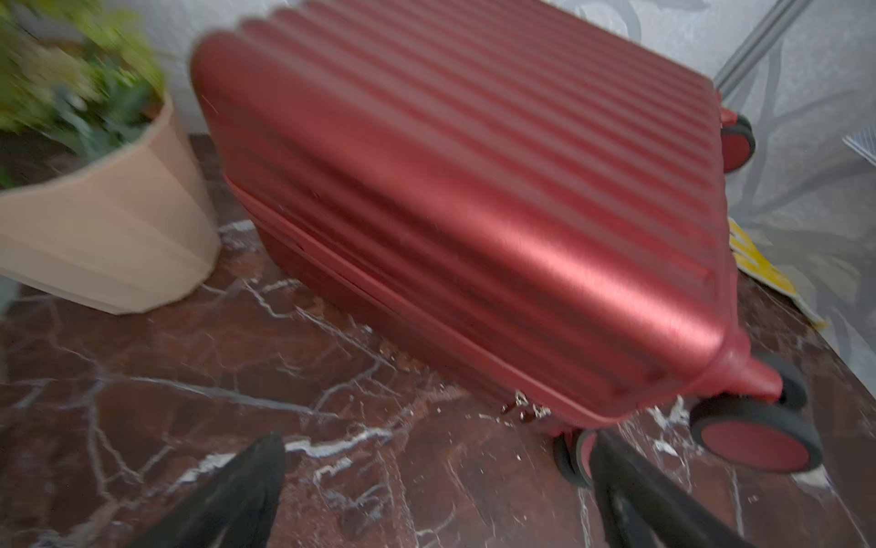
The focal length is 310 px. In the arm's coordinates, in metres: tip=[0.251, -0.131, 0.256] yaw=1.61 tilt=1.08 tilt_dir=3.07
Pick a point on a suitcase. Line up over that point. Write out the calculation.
Suitcase: pixel (472, 160)
Where the gripper would land: (383, 482)
Gap right in the picture ~ 0.024 m
Gap up in the picture ~ 0.148 m
Picture right, in the arm's axes = (cos(yaw), sin(yaw)) = (cos(1.61), sin(1.61)) = (-0.039, 0.999)
Picture up, in the arm's axes = (-sin(yaw), cos(yaw)) = (-0.999, -0.039)
Move = gap right * picture right + gap up * picture up = 0.024 * (-0.039, 0.999) + 0.148 * (-0.999, -0.039) = (-0.149, 0.018) m
Goal = tip + move = (0.251, -0.131) + (-0.149, 0.018) = (0.102, -0.113) m
Distance to move = sqrt((-0.149)**2 + 0.018**2) = 0.150 m
Lined up before the move (within 0.02 m)? 0.150 >= 0.02, so no
